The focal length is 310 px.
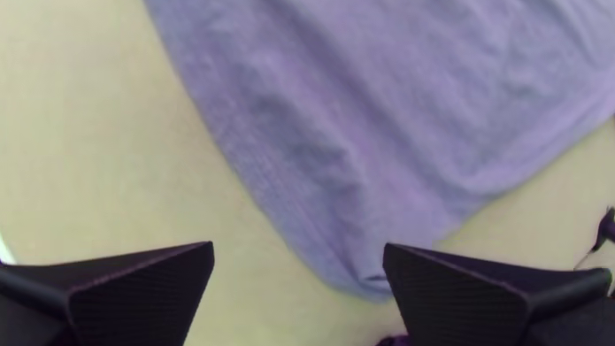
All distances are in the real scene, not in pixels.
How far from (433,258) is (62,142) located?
0.215m

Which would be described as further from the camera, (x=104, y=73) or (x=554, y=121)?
(x=554, y=121)

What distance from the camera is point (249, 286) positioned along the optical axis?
19.9cm

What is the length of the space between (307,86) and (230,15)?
6.1cm

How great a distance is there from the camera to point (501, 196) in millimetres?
213

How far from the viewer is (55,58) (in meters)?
0.138

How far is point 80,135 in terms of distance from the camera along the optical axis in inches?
6.10

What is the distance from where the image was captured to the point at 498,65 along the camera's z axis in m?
0.183

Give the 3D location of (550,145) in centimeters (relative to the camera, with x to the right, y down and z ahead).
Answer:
(22.0, -2.5, 21.0)

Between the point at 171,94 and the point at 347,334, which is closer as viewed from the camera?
the point at 171,94

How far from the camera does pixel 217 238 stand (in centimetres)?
18.6

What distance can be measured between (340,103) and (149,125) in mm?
113

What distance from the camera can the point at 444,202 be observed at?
0.672ft

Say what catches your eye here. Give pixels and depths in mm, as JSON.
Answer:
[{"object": "shirt", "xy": [354, 264], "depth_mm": 207}]

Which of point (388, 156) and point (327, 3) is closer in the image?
point (327, 3)

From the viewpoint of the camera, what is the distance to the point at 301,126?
6.90 inches

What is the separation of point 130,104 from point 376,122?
0.489ft

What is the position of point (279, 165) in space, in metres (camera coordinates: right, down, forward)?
(-0.017, -0.005, 0.180)
